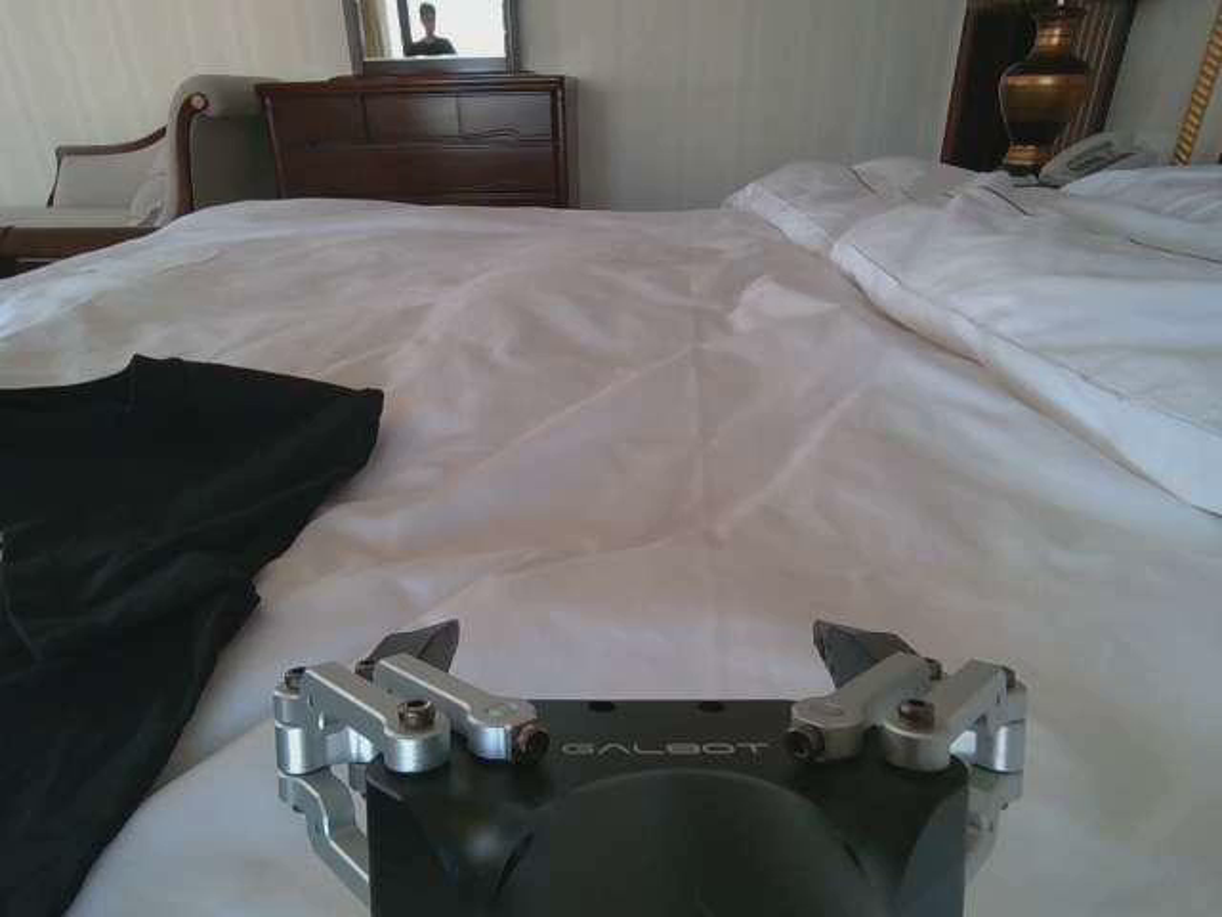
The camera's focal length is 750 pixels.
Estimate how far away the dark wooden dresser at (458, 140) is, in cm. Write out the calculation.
True size: about 115.5 cm
Opposite edges: (272, 140), (573, 140)
Size in pixels = 573 - 272 = 301 px
Distance = focal length * true size / size in pixels = 750 * 115.5 / 301 = 287.8 cm
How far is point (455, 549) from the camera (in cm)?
39.1
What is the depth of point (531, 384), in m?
0.572
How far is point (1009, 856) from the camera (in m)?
0.223
